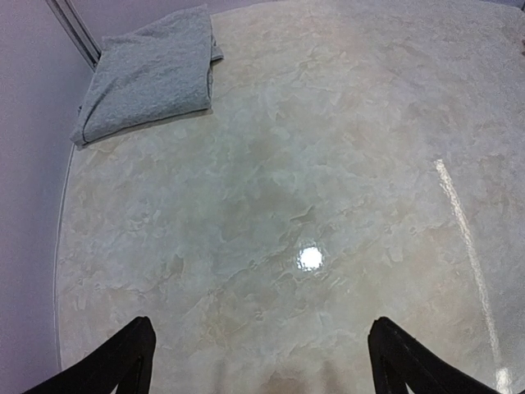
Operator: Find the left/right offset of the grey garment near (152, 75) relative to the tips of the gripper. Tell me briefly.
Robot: Best guess: 16.2 centimetres to the left.
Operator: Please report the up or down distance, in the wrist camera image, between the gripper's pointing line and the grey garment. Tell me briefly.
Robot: 8.9 centimetres up in the tool frame.
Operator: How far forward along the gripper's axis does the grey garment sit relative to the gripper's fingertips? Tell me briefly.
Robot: Close to 34.3 centimetres.
